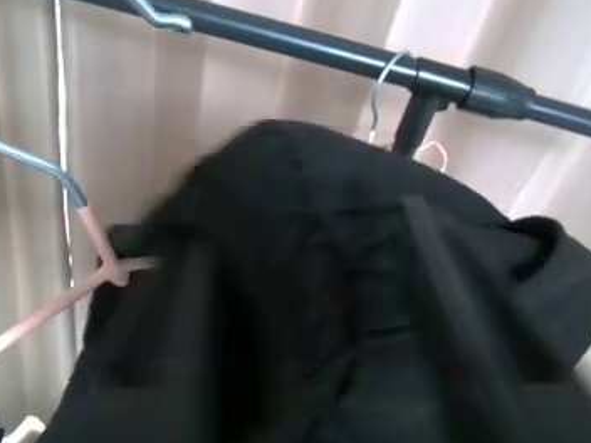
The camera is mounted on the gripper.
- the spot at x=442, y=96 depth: 40.1 cm
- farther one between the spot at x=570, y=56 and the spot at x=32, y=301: the spot at x=32, y=301
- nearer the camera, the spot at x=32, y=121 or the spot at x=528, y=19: the spot at x=528, y=19
